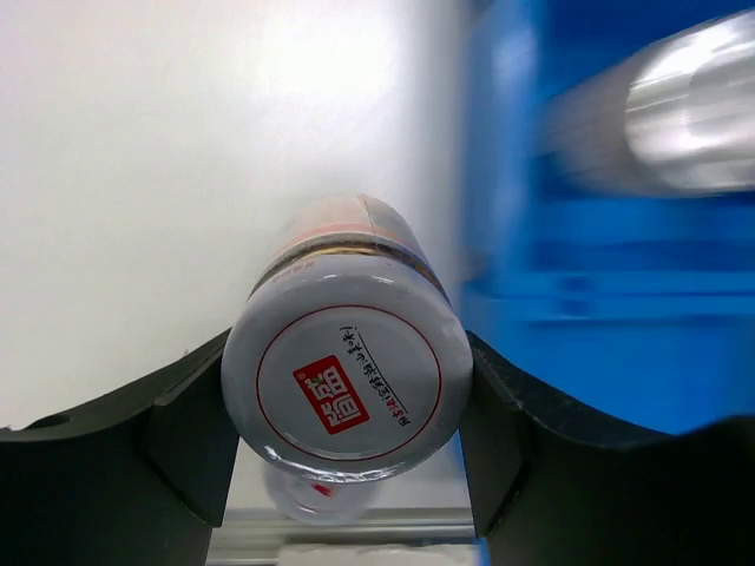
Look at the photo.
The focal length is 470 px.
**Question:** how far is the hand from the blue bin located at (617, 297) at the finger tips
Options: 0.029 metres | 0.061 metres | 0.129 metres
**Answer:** 0.129 metres

